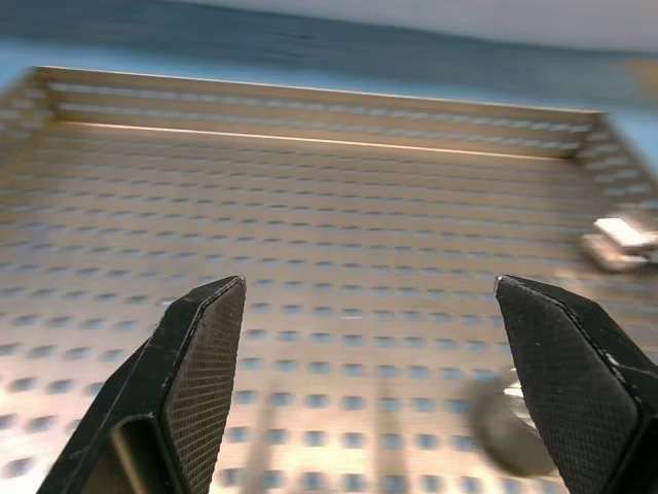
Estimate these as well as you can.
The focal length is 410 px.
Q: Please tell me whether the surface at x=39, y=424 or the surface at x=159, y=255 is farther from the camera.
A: the surface at x=159, y=255
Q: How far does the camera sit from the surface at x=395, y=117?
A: ~305 millimetres
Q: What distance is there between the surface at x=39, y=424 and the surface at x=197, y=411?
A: ~137 millimetres
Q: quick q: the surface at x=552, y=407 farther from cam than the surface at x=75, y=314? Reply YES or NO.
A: NO
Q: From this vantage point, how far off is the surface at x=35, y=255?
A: ~219 millimetres
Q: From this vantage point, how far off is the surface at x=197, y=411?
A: ~68 millimetres
